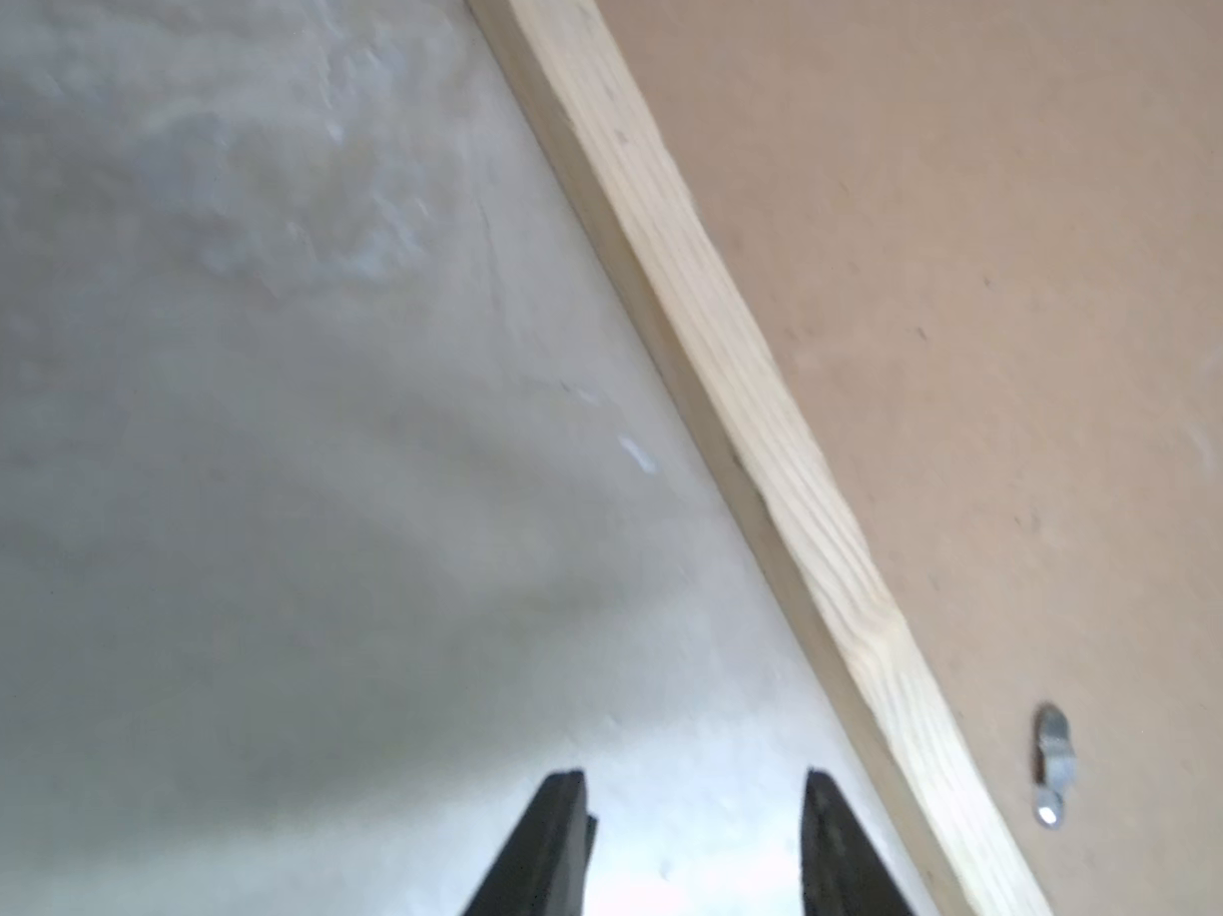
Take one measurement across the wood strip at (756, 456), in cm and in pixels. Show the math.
True size ≈ 2.0 cm
Edge pixels: (715, 477), (807, 431)
Size in pixels = √((807 − 715)² + (477 − 431)²) = 103 px
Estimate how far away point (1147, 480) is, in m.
0.164
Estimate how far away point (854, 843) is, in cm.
7.7
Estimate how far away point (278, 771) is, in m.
0.111
